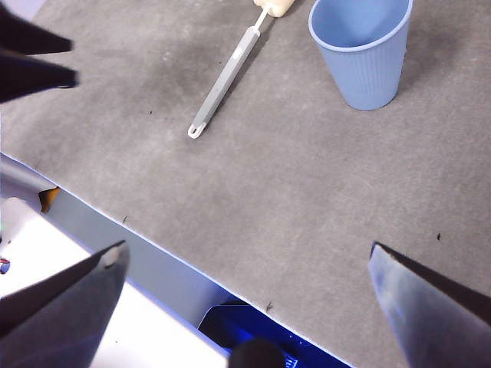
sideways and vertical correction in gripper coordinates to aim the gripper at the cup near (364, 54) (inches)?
You'd move 3.5 inches to the right and 2.7 inches up.

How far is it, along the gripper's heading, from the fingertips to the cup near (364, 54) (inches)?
6.9 inches along the approach axis.

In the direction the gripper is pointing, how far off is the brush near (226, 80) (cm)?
Still 35.0 centimetres.

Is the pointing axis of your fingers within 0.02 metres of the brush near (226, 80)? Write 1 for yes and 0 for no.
0

